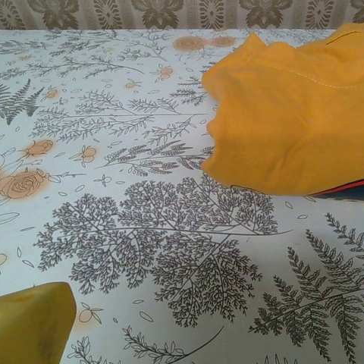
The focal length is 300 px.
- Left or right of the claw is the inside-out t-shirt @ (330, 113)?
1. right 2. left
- 1. right
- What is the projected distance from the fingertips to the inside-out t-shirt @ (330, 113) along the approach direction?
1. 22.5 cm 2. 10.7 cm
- 2. 10.7 cm
